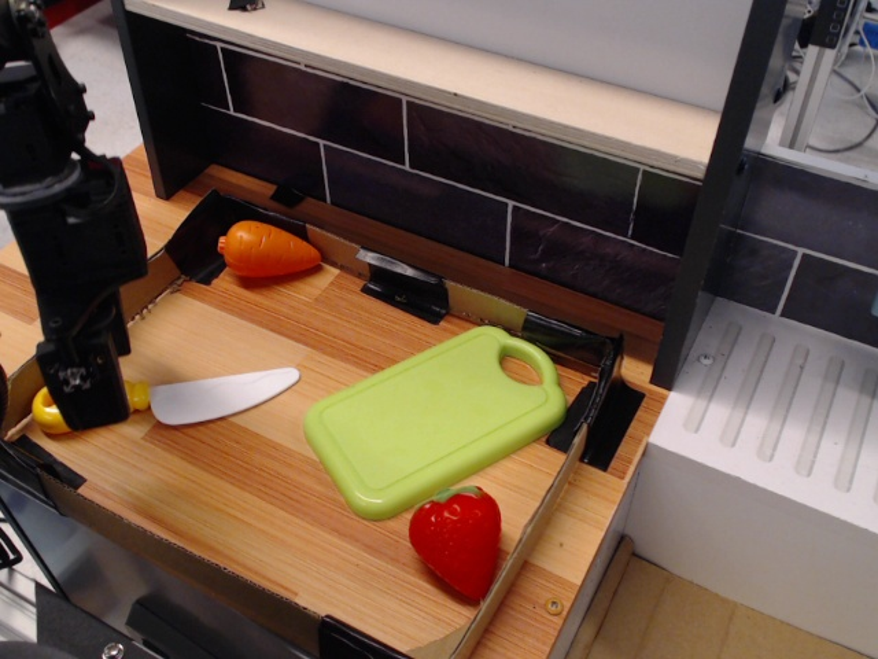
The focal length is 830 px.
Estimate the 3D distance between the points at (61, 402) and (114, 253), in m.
0.068
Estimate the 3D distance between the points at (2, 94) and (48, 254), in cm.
6.5
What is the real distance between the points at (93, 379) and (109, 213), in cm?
7.0
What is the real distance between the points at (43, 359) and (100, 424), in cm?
4.8
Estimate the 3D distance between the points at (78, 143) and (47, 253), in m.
0.047
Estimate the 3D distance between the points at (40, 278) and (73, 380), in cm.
4.7
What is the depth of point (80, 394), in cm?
36.5
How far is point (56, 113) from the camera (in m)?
0.322
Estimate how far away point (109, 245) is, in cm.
35.1
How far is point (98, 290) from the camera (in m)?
0.350
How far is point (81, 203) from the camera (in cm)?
33.8
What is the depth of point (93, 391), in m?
0.366
